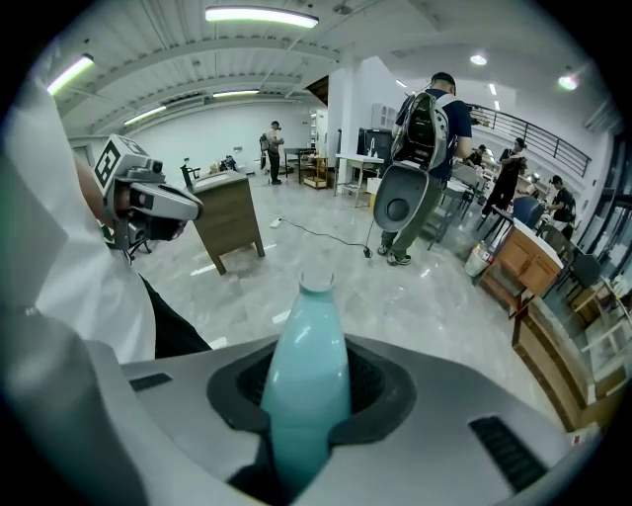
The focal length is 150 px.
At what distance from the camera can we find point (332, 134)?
8.900ft

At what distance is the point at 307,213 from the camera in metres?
2.128

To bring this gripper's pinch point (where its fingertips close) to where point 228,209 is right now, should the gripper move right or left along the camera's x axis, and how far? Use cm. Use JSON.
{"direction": "left", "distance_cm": 62.2}

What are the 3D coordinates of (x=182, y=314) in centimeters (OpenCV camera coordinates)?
(-104.5, 43.6, 90.3)

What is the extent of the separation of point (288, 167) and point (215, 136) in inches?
97.26

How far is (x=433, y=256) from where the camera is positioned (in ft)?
4.780

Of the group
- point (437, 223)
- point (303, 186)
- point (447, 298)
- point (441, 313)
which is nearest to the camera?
point (441, 313)

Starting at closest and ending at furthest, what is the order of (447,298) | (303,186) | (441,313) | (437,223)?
(441,313)
(447,298)
(437,223)
(303,186)

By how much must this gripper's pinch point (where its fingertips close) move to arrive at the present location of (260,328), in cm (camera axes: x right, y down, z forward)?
(-35.4, 40.1, 79.2)

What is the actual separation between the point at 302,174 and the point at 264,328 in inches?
149.41

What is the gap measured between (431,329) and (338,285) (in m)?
0.779

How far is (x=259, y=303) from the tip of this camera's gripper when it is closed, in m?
1.048

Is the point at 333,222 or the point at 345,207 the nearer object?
the point at 333,222

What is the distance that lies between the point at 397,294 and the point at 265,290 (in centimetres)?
105.6

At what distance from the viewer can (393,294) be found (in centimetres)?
110.1

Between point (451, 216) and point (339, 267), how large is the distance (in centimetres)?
152.9

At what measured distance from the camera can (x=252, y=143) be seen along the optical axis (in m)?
3.862

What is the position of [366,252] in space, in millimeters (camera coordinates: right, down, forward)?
(508, -66, 1431)

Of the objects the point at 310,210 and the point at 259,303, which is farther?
the point at 310,210

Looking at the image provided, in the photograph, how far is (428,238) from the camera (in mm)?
1725

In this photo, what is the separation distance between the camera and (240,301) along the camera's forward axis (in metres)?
1.040

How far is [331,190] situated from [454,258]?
2.540 meters

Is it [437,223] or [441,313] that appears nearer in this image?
[441,313]

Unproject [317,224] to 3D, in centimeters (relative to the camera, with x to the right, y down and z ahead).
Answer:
(2.7, -43.9, 187.8)

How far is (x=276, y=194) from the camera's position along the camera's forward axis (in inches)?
111.65

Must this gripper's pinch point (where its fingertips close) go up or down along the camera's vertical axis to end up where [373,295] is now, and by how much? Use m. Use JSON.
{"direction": "down", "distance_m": 0.231}

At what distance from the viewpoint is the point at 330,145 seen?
2860mm
